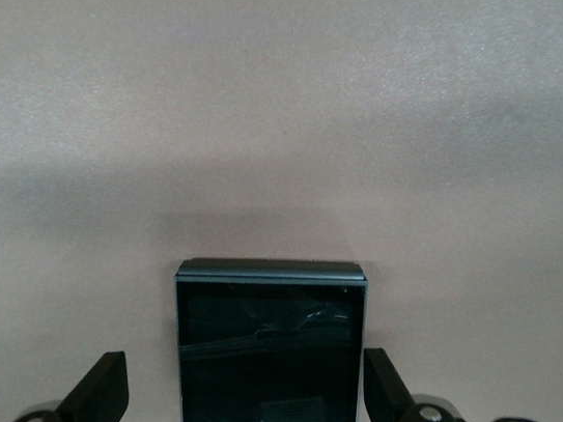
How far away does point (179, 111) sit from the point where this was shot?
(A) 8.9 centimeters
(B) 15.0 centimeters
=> (B)
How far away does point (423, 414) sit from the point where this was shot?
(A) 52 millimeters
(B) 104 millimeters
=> (B)
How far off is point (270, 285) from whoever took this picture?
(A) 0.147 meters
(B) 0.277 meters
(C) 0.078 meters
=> (A)
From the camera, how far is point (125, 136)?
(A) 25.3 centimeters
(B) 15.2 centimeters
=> (B)
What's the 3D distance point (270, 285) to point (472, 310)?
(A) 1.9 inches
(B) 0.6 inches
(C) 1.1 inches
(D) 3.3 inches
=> (D)
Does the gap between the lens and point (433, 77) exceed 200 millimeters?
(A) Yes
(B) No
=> (B)
